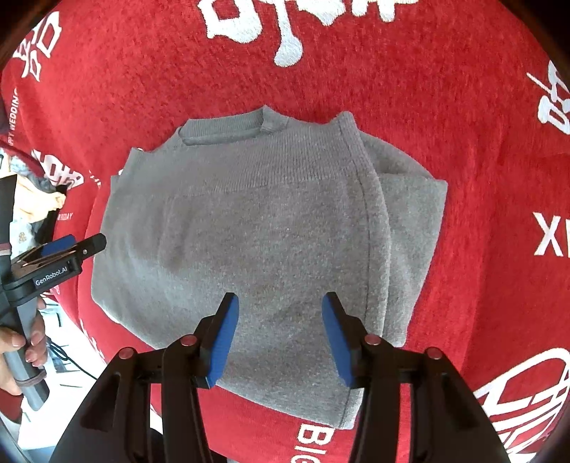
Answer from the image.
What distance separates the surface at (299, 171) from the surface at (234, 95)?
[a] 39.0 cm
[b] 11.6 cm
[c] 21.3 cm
b
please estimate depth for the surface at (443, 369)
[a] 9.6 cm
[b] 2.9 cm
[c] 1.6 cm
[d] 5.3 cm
d
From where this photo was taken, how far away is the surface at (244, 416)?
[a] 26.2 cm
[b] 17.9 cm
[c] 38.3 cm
b
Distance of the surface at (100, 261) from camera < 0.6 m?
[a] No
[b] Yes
b
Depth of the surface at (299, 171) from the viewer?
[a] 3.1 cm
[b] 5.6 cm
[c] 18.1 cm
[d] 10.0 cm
c
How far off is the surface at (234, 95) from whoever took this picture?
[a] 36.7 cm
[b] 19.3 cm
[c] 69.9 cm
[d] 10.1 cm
b
